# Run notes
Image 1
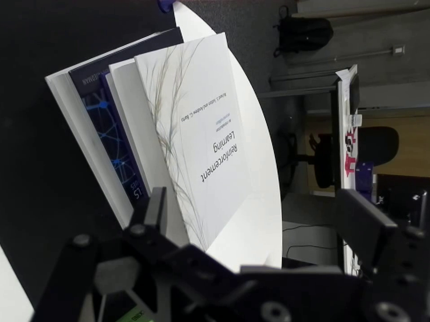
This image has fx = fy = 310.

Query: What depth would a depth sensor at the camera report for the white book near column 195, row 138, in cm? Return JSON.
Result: {"value_cm": 34.8}
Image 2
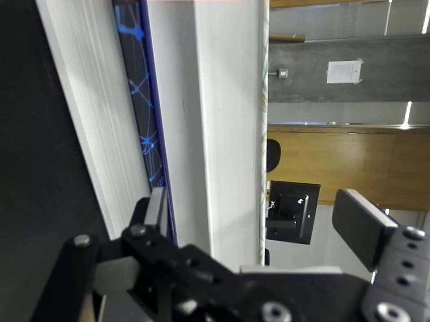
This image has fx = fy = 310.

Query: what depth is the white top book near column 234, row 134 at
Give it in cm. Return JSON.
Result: {"value_cm": 18.3}
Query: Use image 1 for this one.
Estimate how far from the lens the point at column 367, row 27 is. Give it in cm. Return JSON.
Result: {"value_cm": 299.1}
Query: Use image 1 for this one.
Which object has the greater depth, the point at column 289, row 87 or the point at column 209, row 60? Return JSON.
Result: {"value": "point at column 289, row 87"}
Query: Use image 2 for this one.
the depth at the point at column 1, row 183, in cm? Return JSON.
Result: {"value_cm": 14.0}
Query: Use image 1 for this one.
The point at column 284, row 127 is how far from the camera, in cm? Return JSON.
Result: {"value_cm": 333.2}
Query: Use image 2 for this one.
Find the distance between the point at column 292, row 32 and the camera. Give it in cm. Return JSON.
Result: {"value_cm": 350.7}
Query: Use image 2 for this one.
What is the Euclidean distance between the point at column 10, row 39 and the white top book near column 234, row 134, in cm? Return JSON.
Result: {"value_cm": 12.6}
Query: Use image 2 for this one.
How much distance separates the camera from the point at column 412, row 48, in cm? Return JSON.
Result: {"value_cm": 306.1}
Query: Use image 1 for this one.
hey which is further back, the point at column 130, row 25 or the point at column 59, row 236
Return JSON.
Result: {"value": "point at column 130, row 25"}
